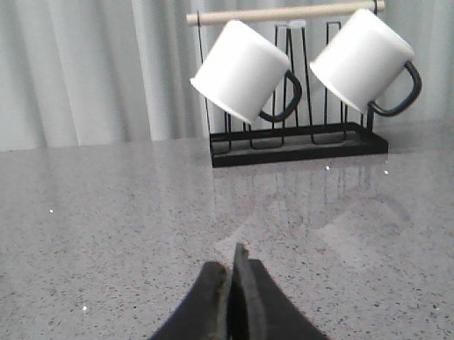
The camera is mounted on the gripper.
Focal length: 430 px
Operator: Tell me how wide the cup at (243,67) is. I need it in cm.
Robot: 12.5 centimetres
